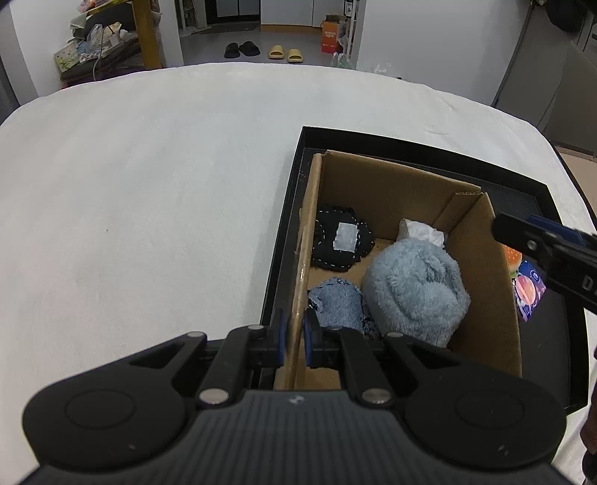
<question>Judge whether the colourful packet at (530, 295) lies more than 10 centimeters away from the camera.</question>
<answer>yes</answer>
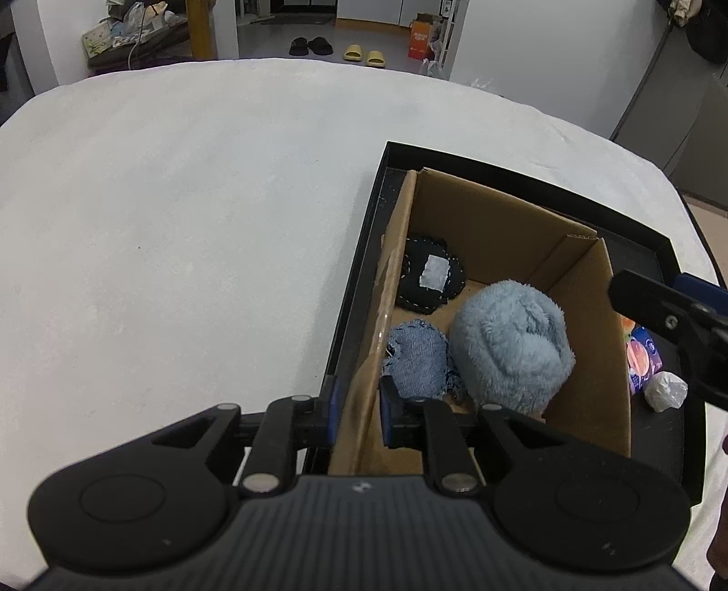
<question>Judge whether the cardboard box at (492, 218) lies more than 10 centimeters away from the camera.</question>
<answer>yes</answer>
